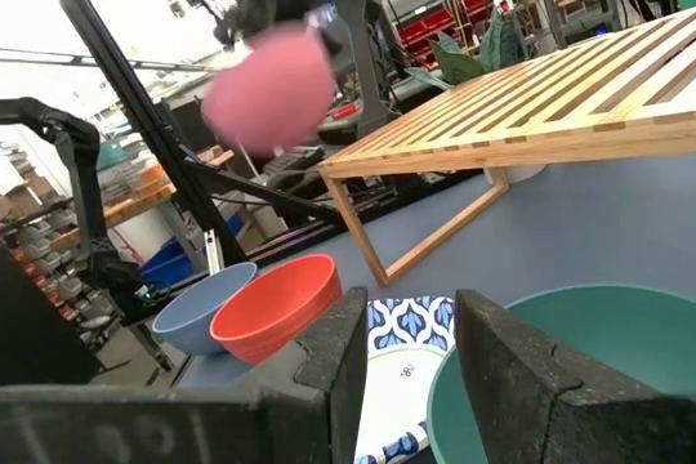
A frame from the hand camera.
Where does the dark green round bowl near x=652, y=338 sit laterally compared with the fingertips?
Right: 15 centimeters.
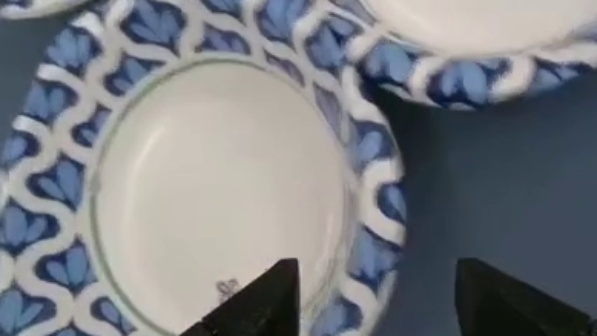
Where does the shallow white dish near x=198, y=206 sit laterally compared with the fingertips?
Left: 7 centimeters.
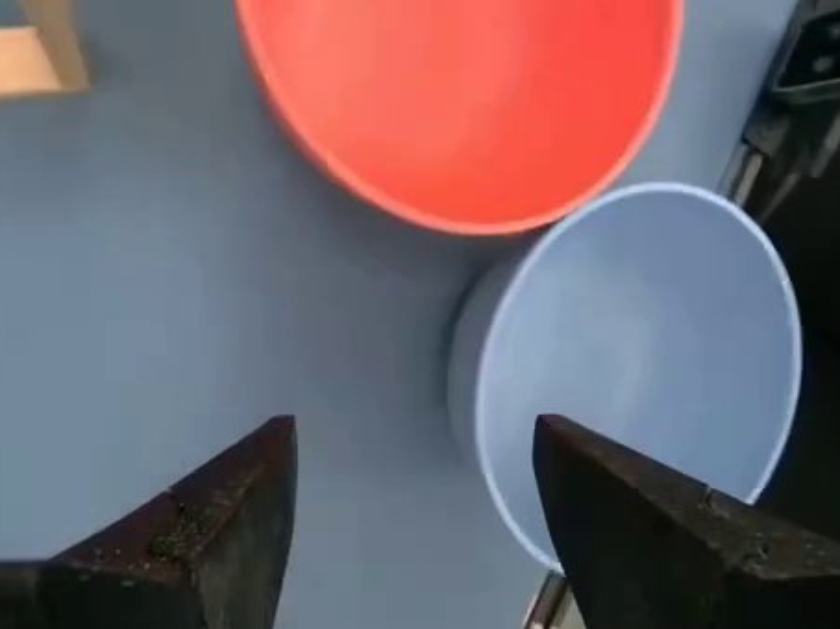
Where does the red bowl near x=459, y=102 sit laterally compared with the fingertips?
Right: 3 centimeters.
